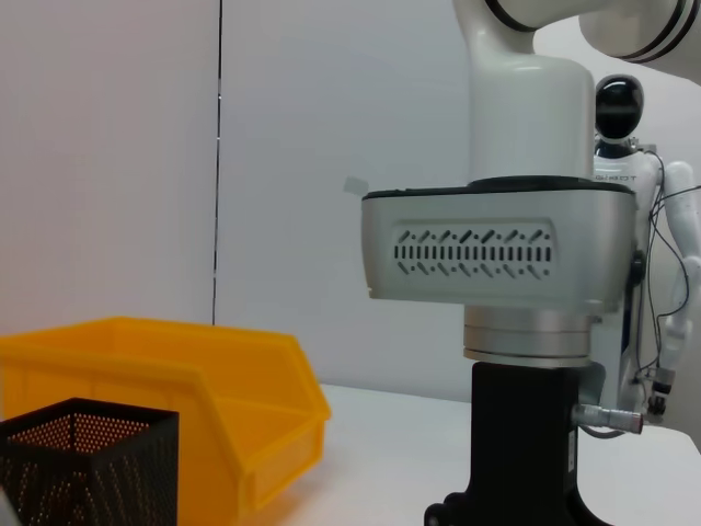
point x=72, y=409 depth estimate: 14.9 in
point x=403, y=444 range from camera: 25.7 in
true distance point x=669, y=95 to point x=231, y=192: 82.7 in
point x=156, y=57 distance from point x=684, y=279: 75.3 in
lens-to-point x=231, y=192 distance: 35.5 in
